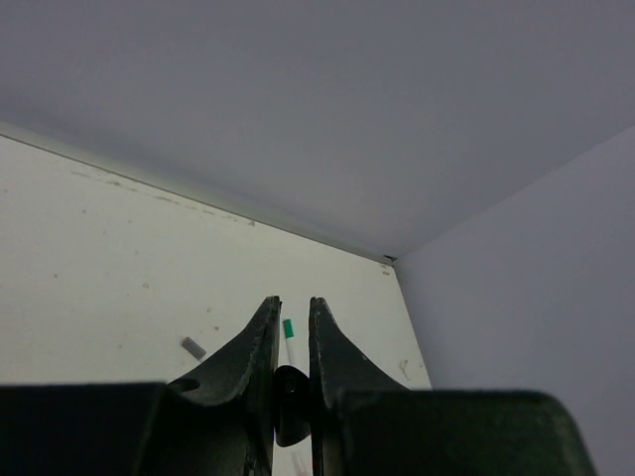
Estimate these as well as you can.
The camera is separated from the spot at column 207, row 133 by 55.5 centimetres.
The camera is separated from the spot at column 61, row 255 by 42.6 centimetres.
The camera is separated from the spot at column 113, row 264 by 46.5 centimetres.
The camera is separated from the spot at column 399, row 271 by 104.6 centimetres.
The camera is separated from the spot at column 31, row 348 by 36.5 centimetres.
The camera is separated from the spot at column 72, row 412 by 3.2 centimetres.
